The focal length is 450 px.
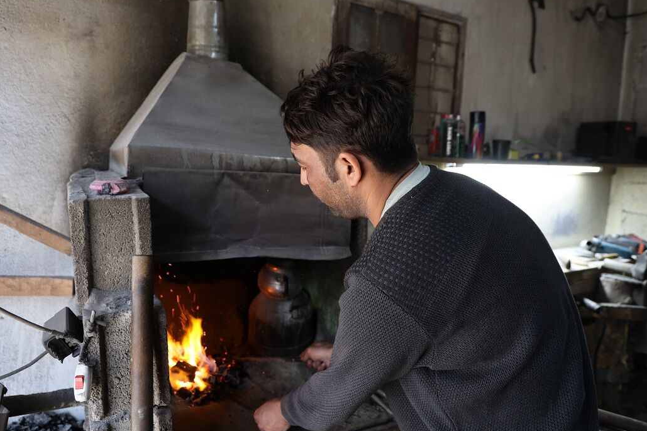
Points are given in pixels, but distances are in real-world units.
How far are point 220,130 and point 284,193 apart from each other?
0.40 m

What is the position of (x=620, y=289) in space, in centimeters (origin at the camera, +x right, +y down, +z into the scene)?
(259, 65, 395)

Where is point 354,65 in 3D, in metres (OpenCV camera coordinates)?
(0.09, -0.42, 1.27)

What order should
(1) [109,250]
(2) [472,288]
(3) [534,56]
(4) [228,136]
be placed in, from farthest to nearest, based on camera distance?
(3) [534,56] > (4) [228,136] > (1) [109,250] > (2) [472,288]

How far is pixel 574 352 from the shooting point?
4.00 ft

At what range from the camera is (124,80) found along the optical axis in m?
2.51

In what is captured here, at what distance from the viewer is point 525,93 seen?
4.36 metres

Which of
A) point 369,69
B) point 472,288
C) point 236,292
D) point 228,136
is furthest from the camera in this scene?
point 236,292

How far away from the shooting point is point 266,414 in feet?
5.05

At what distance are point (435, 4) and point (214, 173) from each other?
2.62 metres

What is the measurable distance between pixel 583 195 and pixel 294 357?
388cm

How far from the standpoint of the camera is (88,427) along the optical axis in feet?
5.93

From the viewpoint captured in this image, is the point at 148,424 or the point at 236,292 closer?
the point at 148,424

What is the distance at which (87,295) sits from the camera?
5.20 feet

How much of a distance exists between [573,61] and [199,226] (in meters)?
4.48

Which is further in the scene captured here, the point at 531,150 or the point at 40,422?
the point at 531,150

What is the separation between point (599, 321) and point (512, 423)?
321cm

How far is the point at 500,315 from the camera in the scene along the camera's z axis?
3.56 ft

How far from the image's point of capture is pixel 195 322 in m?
2.75

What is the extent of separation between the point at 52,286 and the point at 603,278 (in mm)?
4275

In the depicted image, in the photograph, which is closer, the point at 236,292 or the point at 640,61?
the point at 236,292

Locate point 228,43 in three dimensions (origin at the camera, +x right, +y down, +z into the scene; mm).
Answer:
(-539, -980, 2545)

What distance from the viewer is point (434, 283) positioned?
105 centimetres
